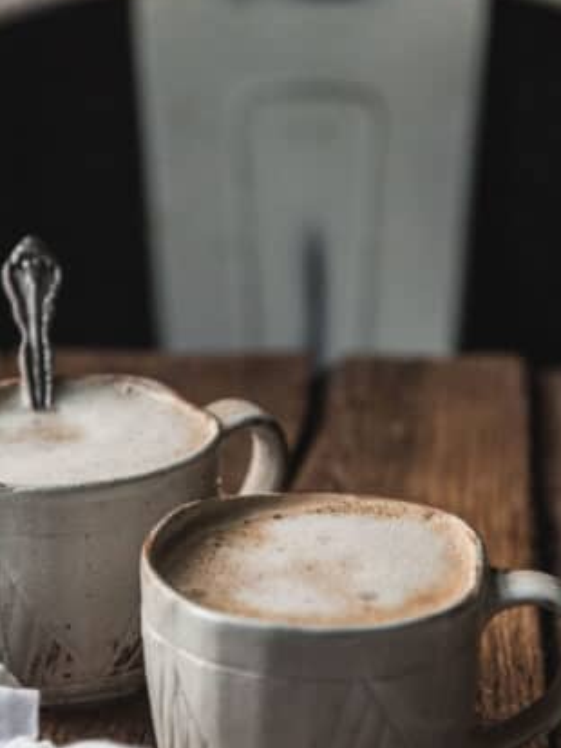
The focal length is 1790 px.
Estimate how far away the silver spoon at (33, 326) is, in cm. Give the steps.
Edges: (31, 235), (31, 410)
Actual size across the line of sight ~ 6.6 cm
Size in pixels = 410 - 235 = 175 px
Distance from the camera = focal length * actual size / size in pixels = 1790 * 6.6 / 175 = 67.5 cm
